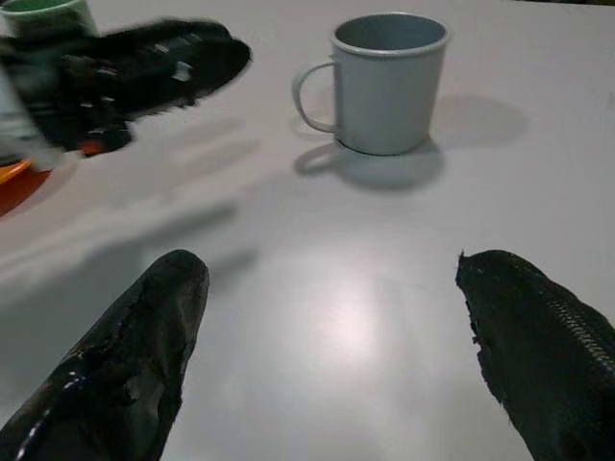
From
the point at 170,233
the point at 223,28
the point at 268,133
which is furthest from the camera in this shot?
the point at 268,133

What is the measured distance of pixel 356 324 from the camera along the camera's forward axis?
0.213 m

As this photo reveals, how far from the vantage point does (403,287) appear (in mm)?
226

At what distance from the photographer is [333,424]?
0.585 feet

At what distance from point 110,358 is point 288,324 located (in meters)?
0.161

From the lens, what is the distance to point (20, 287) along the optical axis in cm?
25.0

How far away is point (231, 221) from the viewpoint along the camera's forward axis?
27.6cm

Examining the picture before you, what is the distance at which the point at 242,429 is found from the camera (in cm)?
17.9

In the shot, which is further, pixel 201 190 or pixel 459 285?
pixel 201 190

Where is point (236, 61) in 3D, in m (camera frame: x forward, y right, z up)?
(0.220, -0.040, 0.093)

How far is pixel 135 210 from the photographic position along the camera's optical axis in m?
0.293

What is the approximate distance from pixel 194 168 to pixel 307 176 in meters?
0.096

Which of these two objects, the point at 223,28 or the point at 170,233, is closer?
the point at 223,28

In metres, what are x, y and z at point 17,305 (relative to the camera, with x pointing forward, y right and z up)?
(0.239, -0.178, -0.049)

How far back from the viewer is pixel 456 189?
0.280 metres

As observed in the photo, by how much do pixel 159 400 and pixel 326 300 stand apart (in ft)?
0.522

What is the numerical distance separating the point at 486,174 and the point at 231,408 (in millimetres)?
236

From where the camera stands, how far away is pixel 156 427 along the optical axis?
2.75 inches

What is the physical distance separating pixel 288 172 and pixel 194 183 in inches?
2.96

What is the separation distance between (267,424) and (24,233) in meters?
0.234

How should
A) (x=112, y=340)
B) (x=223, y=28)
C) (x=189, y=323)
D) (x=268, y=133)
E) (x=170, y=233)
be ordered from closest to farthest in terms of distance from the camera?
(x=112, y=340), (x=189, y=323), (x=223, y=28), (x=170, y=233), (x=268, y=133)

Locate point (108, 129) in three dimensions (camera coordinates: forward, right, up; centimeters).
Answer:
(19.6, -10.0, 4.9)
